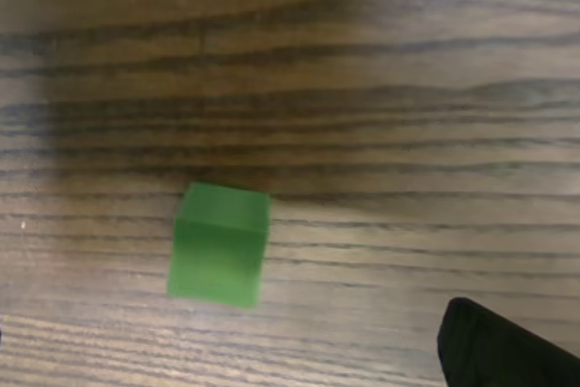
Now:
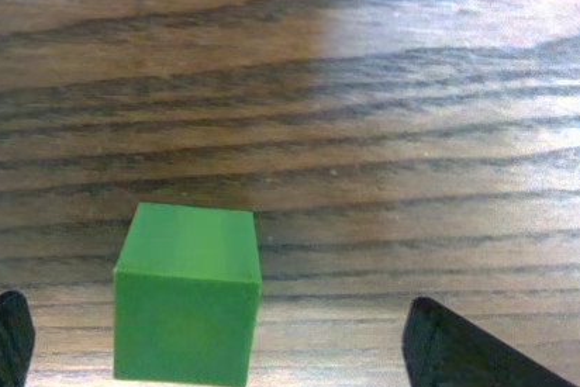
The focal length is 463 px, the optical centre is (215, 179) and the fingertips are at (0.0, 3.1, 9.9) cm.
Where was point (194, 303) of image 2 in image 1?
[224, 242]
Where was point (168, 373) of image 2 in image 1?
[203, 292]
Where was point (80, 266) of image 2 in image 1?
[146, 225]
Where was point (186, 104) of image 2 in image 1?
[229, 116]
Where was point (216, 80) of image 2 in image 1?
[249, 101]
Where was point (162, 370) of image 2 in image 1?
[200, 289]
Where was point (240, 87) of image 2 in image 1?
[265, 106]
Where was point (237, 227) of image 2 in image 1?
[255, 199]
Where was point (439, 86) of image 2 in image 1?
[403, 112]
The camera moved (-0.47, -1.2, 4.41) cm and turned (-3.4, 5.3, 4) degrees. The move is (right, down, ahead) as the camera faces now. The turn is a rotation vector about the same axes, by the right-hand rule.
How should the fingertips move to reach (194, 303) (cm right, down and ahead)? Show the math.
Same point in image 1: (224, 242)
Lens distortion: small
With the camera's turn undone = (224, 242) rotated by (3.4, -5.3, -4) degrees = (185, 215)
Disparity in y = 215 - 303 = -88 px
Pixels from centre = 215 - 179 = 36 px
Depth = (focal length * move down - pixels from centre * move ahead) / disparity = (463 * (-1.2) - 36 * 4.41) / (-88) = (-555.6 - 158.76) / (-88) = -714.36 / (-88) = 8.1 cm
Right of the camera = (x - centre x) * depth / focal length = (194 - 215) * 8.1 / 463 = -0.4 cm
Down from the camera = (y - centre y) * depth / focal length = (303 - 179) * 8.1 / 463 = 2.2 cm
From the fingertips = (right, down, depth) - fingertips = (-0.4, 2.2, 8.1) - (0.0, 3.1, 9.9) = (-0.4, -0.9, -1.8) cm
Between the fingers? maybe
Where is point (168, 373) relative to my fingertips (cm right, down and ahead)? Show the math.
Same point in image 1: (203, 292)
Lens distortion: small
With the camera's turn undone = (203, 292) rotated by (3.4, -5.3, -4) degrees = (167, 266)
Disparity in y = 266 - 373 = -107 px
Pixels from centre = 266 - 179 = 87 px
Depth = (focal length * move down - pixels from centre * move ahead) / disparity = (463 * (-1.2) - 87 * 4.41) / (-107) = (-555.6 - 383.67) / (-107) = -939.27 / (-107) = 8.8 cm
Right of the camera = (x - centre x) * depth / focal length = (168 - 215) * 8.8 / 463 = -0.9 cm
Down from the camera = (y - centre y) * depth / focal length = (373 - 179) * 8.8 / 463 = 3.7 cm
From the fingertips = (right, down, depth) - fingertips = (-0.9, 3.7, 8.8) - (0.0, 3.1, 9.9) = (-0.9, 0.6, -1.1) cm
Between the fingers? yes
